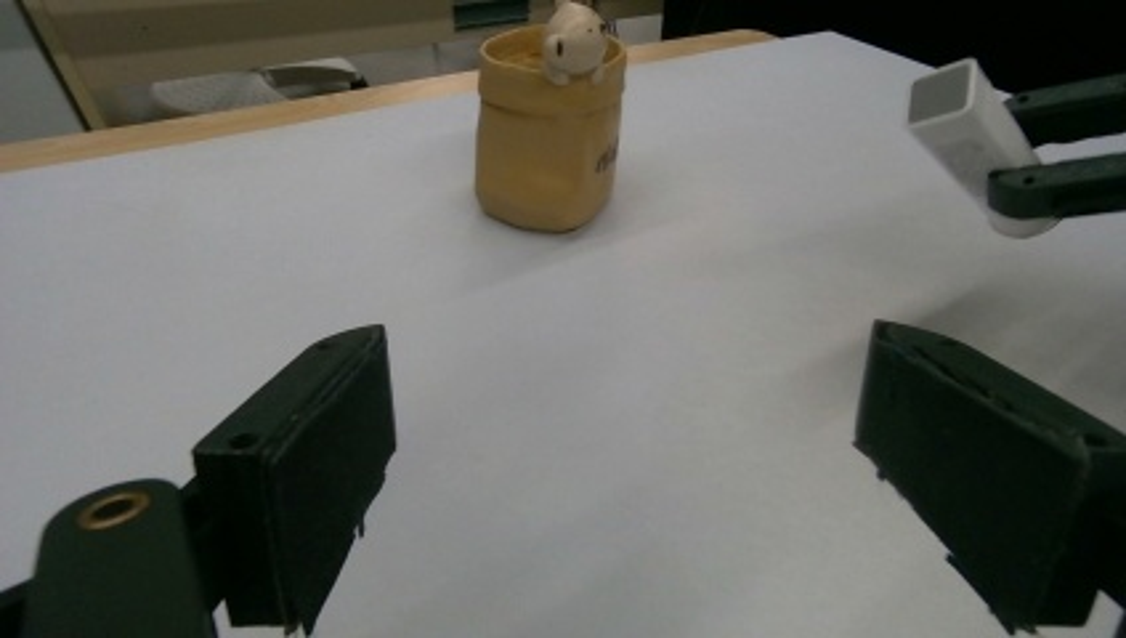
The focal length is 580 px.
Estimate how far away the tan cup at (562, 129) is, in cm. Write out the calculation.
Physical size: about 6.7 cm
Edges: (478, 122), (618, 134)
Size in pixels = sqrt((618 - 478)^2 + (134 - 122)^2) = 141 px
Depth = focal length * physical size / size in pixels = 580 * 6.7 / 141 = 27.6 cm
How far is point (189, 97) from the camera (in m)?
1.532
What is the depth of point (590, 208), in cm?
28.8
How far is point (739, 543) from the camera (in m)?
0.173
